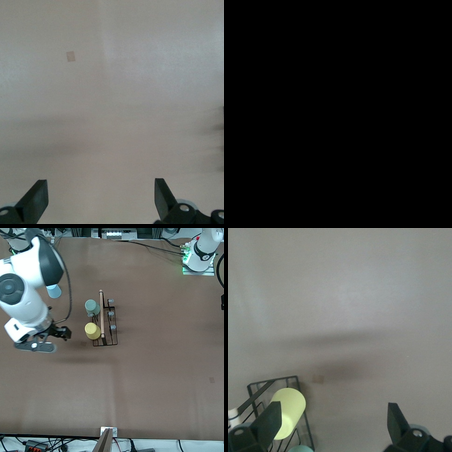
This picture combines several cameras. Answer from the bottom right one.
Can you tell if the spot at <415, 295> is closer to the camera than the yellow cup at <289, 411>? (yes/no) No.
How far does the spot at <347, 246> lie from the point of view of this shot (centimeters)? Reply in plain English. About 42.5 cm from the camera.
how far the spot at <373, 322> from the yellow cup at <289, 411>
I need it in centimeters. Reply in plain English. Roughly 27.5 cm in a straight line.
